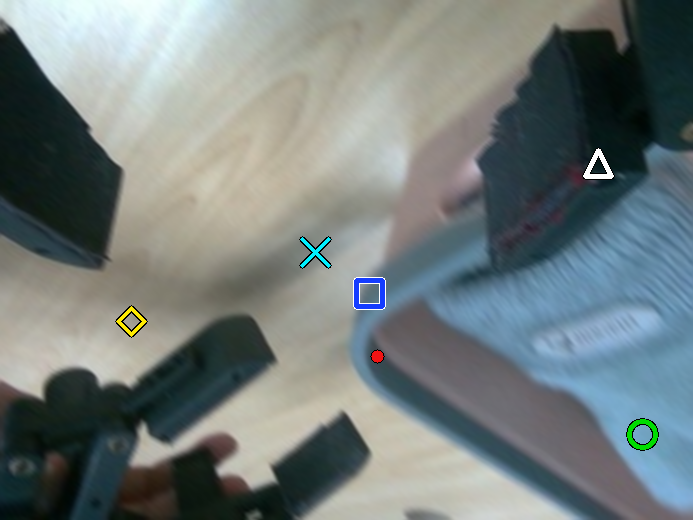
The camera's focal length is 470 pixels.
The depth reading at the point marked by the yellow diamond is 0.321m.
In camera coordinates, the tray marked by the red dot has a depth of 0.150m.
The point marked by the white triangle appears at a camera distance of 0.061m.
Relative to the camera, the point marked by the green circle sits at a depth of 0.190m.
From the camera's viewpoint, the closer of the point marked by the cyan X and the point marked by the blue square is the point marked by the blue square.
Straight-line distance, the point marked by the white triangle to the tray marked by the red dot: 0.102m.
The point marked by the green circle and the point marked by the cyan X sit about 0.164m from each other.
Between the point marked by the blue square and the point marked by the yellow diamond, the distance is 0.246m.
